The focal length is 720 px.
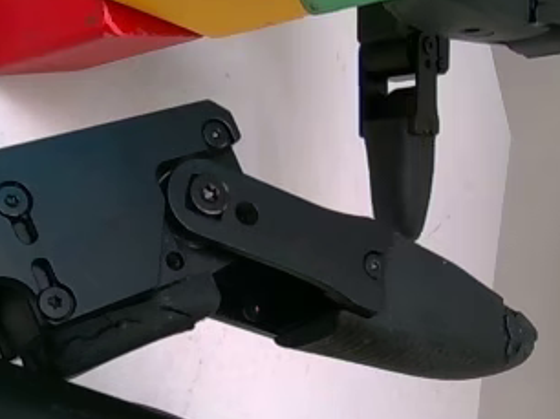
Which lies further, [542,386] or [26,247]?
[542,386]

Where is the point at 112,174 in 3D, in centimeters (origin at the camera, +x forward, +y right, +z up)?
(8.8, -2.0, 0.4)

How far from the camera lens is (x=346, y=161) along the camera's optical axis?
1.460ft

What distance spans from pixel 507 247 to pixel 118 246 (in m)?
1.154

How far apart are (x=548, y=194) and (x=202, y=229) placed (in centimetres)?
124.2

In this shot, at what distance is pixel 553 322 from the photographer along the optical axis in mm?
1030

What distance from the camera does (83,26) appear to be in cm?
17.9

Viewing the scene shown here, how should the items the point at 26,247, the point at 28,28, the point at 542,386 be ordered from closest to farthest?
the point at 26,247, the point at 28,28, the point at 542,386

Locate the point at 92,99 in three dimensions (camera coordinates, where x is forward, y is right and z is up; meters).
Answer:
(0.241, -0.062, 0.036)

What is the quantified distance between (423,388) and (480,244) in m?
0.290

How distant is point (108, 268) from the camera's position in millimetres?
83

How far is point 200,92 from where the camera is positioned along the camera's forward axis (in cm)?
30.2

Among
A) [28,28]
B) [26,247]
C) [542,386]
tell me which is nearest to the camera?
[26,247]

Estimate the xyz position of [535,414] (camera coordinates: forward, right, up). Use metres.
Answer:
(0.922, 0.333, -0.268)

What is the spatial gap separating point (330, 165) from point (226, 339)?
154 millimetres

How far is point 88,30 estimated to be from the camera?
17.9 centimetres

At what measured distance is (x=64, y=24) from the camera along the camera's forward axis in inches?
7.12

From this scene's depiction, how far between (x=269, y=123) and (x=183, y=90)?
74 mm

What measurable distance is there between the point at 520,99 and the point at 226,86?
1278mm

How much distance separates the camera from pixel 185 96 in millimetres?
292

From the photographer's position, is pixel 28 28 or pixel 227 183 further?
pixel 28 28

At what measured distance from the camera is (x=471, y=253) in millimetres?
747
